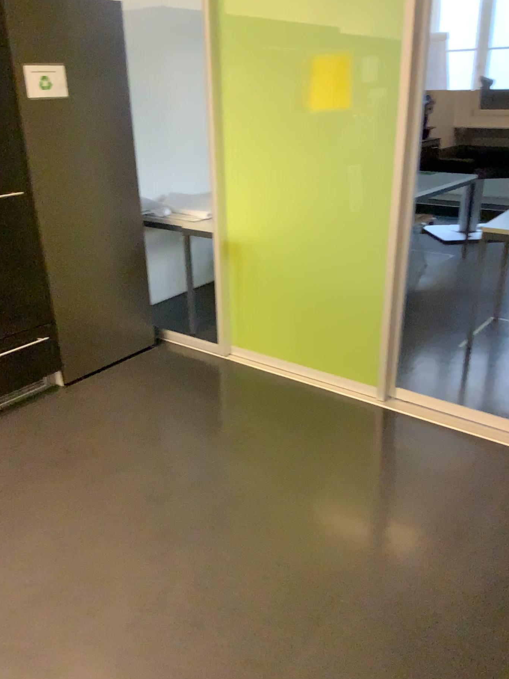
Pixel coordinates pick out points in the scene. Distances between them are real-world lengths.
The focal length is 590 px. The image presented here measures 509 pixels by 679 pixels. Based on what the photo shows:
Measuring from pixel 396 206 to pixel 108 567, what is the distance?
6.12 ft

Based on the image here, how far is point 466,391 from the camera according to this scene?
3064 mm

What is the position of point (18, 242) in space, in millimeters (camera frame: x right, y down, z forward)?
(-1126, -461, 2826)

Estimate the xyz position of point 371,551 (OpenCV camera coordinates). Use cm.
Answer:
(40, 72, 203)

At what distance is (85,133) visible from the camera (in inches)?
118

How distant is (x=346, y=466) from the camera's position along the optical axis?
98.4 inches

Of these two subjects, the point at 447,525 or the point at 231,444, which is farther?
the point at 231,444

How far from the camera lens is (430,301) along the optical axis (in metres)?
4.33

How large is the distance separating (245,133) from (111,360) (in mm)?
1490

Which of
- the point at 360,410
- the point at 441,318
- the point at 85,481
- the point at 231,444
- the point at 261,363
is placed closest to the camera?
the point at 85,481

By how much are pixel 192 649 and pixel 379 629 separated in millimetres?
545

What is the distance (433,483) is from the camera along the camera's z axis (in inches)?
93.3

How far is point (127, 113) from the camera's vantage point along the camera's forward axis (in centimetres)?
318

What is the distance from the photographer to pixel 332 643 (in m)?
1.70

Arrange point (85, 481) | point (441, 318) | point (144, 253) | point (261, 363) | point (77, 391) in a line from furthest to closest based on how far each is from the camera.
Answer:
point (441, 318), point (144, 253), point (261, 363), point (77, 391), point (85, 481)

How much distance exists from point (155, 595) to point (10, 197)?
188 cm

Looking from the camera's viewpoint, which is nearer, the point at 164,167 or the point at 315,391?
the point at 315,391

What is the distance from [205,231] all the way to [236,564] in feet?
6.83

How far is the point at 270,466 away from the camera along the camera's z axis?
8.23 feet

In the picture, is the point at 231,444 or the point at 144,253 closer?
the point at 231,444

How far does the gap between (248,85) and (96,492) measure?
2.01 m

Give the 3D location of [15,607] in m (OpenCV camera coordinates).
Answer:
(-0.74, 0.83, 1.84)

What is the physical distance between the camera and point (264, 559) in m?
2.00
